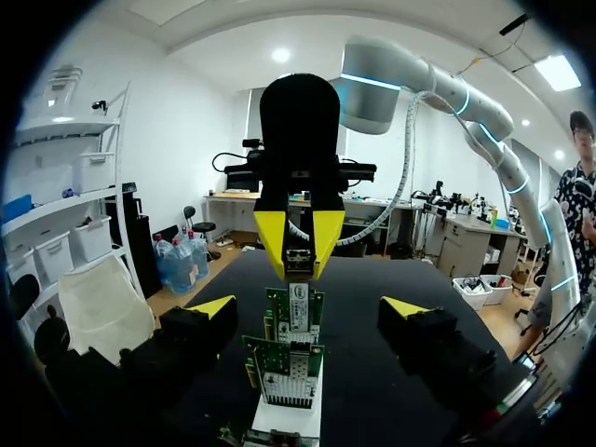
Question: In three-dimensional space, how far apart are pixel column 459, row 290 and the optical module at pixel column 298, row 264? Round it.
Answer: 2.0 m.

Question: Find the depth of the optical module at pixel column 298, row 264. Round it.
Answer: 0.1 m.

Question: How far from the camera would you say pixel column 425, row 140 is? Round it.
Answer: 2.5 m.

Question: pixel column 459, row 290 further than 2.4 m from cam
Write 1 for yes and 0 for no.
Answer: 0

Question: So how far away from us is pixel column 419, row 252 in this picture? Round it.
Answer: 2.4 m.

Question: Which has the larger distance to the camera, pixel column 323, row 222 or pixel column 463, row 237?
Answer: Pixel column 463, row 237.

Question: Of the two, pixel column 190, row 255 and pixel column 339, row 272, which is closest to the camera?
Answer: Pixel column 339, row 272.

